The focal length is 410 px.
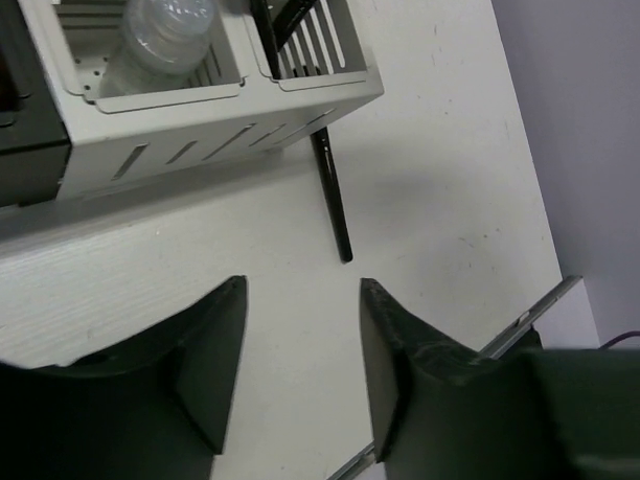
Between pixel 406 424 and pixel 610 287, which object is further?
pixel 610 287

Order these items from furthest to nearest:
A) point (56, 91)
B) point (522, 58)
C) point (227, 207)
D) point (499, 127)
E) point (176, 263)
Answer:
point (522, 58) → point (499, 127) → point (227, 207) → point (176, 263) → point (56, 91)

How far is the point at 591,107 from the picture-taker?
609mm

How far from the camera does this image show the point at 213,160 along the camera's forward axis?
12.14 inches

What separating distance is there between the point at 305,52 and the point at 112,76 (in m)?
0.13

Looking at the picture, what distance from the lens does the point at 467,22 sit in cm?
57.7

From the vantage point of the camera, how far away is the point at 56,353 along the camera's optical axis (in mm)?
258

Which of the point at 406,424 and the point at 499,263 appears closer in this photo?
the point at 406,424

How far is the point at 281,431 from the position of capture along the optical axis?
345mm

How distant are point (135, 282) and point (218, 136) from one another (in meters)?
0.13

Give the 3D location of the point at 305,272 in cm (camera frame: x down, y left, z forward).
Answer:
(3.0, 1.3, 37.6)

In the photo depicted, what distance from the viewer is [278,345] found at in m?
0.35

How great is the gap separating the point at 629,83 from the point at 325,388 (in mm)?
588

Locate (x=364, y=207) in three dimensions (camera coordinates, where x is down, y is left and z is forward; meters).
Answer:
(-0.033, -0.046, 0.425)

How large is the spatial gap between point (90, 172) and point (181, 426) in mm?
176

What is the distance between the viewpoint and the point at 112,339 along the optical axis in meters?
0.28

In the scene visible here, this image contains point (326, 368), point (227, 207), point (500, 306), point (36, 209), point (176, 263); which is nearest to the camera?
point (36, 209)

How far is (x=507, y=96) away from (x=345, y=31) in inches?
17.88

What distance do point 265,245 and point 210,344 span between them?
254mm

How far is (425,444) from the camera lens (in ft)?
0.21

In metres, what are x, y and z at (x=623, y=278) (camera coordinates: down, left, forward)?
(0.062, -0.485, 0.652)

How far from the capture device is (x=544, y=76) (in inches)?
25.28

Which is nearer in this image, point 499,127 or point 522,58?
point 499,127
